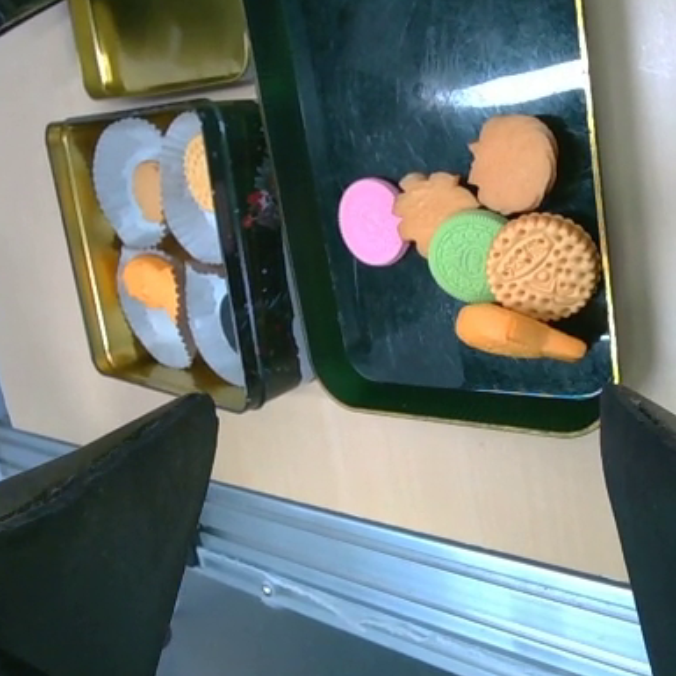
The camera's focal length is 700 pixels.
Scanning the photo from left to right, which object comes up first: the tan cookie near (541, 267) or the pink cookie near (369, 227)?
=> The pink cookie
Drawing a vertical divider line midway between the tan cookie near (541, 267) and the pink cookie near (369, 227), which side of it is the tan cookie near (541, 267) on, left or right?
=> Right
